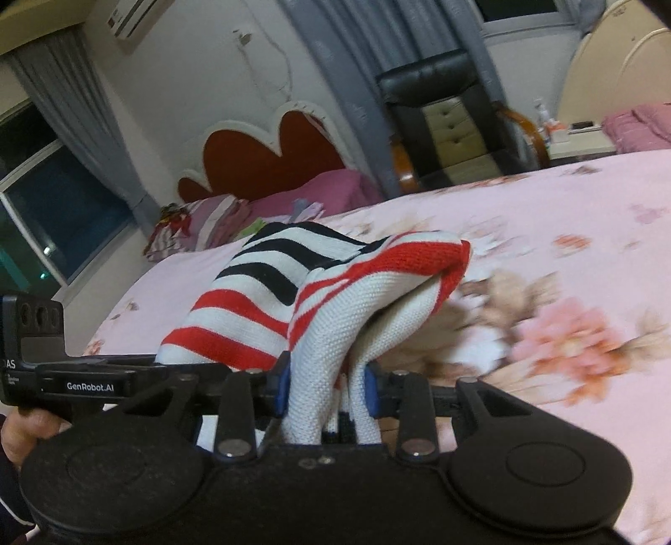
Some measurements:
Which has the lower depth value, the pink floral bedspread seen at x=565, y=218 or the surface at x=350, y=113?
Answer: pink floral bedspread seen at x=565, y=218
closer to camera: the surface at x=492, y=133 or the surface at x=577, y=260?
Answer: surface at x=577, y=260
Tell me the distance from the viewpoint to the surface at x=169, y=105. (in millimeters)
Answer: 1776
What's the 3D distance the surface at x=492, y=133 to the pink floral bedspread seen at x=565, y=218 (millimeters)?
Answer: 1118
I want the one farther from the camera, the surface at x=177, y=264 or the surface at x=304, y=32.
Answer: surface at x=304, y=32
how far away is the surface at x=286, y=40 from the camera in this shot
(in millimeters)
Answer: 1296
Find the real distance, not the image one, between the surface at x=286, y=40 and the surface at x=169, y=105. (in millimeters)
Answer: 1043
